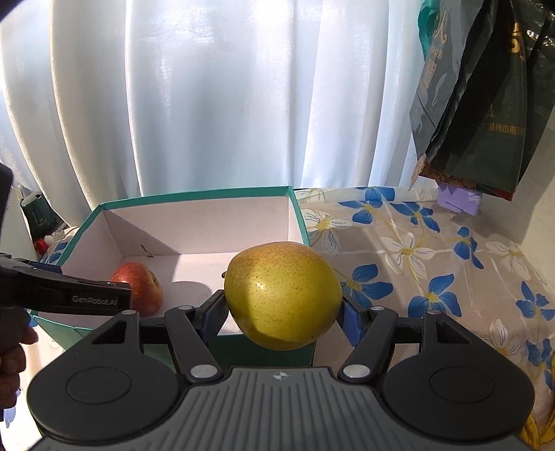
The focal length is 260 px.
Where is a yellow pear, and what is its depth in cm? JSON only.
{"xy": [284, 295], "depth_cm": 10.6}
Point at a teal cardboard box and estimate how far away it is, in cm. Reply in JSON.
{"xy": [187, 237], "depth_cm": 36.1}
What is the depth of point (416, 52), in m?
0.35
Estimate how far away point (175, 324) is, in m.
0.08
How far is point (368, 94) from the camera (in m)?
0.42
